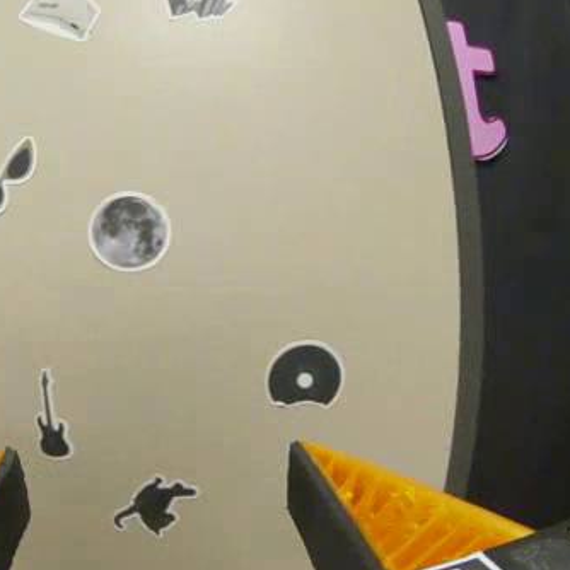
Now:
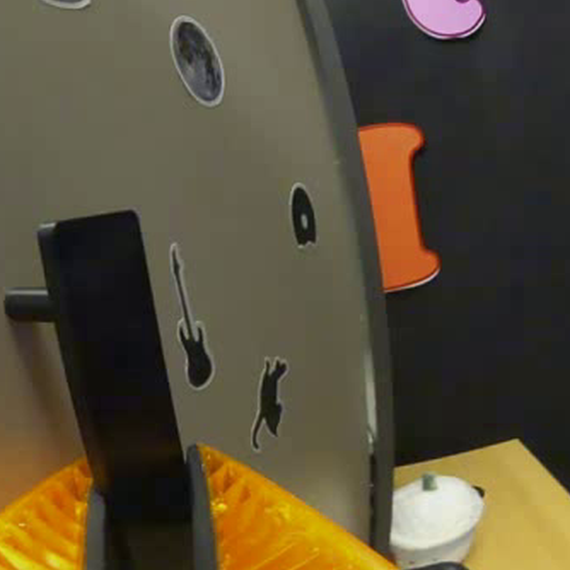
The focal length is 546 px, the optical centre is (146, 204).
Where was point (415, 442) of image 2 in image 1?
hidden
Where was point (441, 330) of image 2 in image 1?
hidden
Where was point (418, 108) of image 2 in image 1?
hidden
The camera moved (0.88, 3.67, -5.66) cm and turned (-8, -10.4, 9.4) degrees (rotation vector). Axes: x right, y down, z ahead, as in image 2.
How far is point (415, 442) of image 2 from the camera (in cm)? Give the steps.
Match in image 1: hidden, so can't triangulate
Depth ≈ 80.7 cm
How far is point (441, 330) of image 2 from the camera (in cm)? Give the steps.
Match in image 1: hidden, so can't triangulate
Depth ≈ 81.0 cm
